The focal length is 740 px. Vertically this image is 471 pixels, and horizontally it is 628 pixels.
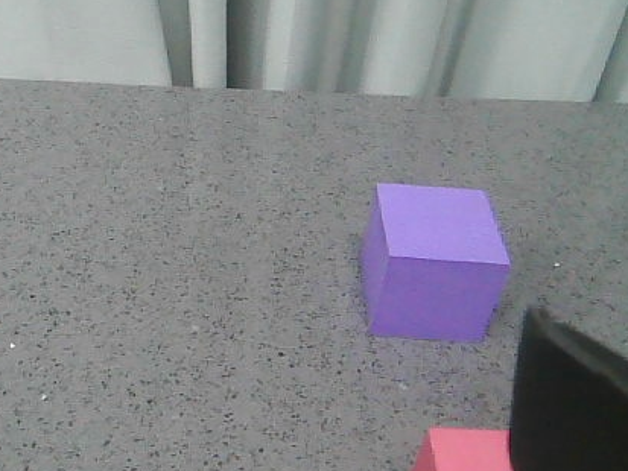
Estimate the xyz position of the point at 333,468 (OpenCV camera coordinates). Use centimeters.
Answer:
(0.8, 10.6, 34.8)

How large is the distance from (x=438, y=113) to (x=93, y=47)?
10.81 inches

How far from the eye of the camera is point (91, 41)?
55.4 cm

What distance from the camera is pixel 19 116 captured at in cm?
52.8

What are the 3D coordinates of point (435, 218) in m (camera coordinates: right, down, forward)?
(0.063, -0.009, 0.399)

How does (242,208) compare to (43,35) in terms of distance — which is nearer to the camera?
(242,208)

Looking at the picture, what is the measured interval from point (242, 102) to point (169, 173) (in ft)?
0.357

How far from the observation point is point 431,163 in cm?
54.4

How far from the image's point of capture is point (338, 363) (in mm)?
393

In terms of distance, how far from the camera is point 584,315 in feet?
1.457

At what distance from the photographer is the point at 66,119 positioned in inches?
20.92

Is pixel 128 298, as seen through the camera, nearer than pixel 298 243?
Yes

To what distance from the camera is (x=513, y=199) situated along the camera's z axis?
523 millimetres

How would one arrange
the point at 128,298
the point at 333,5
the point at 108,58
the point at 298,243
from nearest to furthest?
the point at 128,298
the point at 298,243
the point at 108,58
the point at 333,5

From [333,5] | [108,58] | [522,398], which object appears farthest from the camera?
[333,5]

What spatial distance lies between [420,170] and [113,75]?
0.250m

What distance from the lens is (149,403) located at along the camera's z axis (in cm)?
36.1

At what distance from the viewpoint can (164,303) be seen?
0.411 metres

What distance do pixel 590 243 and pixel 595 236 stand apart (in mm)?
10

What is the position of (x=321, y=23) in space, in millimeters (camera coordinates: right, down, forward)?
(6, -173, 605)

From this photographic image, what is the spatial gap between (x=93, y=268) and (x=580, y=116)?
40.7 cm

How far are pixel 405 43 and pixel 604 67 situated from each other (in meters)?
0.171
